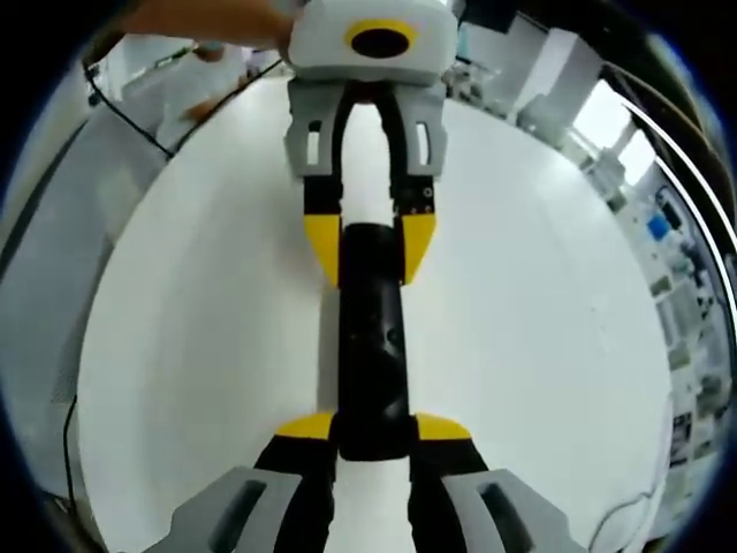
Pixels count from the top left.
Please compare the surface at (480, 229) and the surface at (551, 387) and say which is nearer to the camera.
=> the surface at (551, 387)
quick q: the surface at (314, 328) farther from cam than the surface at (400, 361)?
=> yes
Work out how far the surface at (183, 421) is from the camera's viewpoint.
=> 12.5 cm
